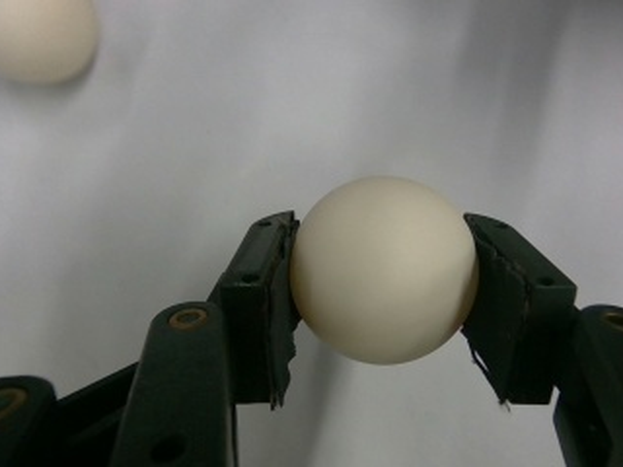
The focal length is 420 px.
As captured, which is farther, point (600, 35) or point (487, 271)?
point (600, 35)

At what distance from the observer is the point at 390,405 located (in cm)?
14.9

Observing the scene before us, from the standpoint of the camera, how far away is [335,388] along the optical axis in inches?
5.86

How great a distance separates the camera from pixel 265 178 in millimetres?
158

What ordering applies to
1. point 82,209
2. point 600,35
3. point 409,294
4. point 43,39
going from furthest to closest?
point 600,35 > point 82,209 > point 43,39 > point 409,294

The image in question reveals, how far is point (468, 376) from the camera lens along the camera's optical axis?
0.502 ft

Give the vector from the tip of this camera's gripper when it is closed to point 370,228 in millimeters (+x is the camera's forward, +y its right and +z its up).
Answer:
(-42, -7, 8)

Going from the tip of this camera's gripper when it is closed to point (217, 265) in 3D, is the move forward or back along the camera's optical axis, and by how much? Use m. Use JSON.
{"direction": "forward", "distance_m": 0.039}

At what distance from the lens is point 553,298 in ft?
0.202

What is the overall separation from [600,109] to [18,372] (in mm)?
242

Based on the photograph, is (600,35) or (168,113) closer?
(168,113)

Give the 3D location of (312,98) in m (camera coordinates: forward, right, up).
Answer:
(0.164, 0.001, 0.052)

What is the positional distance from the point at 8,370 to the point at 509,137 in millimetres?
199

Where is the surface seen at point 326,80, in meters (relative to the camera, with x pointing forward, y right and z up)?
(0.165, 0.006, 0.060)

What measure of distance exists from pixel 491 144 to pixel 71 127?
0.159 meters

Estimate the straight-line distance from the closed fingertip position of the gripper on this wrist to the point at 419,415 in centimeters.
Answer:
7.2

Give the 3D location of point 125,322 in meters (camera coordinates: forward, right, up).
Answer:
(0.147, -0.063, -0.030)

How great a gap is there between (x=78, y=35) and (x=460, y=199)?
0.468ft

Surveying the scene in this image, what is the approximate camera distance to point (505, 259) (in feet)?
0.231

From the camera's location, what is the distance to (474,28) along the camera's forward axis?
0.174 meters

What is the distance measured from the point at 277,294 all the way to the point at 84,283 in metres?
0.102

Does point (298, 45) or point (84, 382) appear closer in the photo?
point (84, 382)

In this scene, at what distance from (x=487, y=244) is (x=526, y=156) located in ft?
0.362

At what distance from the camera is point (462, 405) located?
15.1 centimetres

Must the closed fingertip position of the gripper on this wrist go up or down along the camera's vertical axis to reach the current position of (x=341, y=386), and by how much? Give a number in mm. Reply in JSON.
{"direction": "down", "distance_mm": 47}

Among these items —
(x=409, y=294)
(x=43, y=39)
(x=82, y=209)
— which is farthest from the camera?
(x=82, y=209)

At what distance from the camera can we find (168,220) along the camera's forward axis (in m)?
0.153
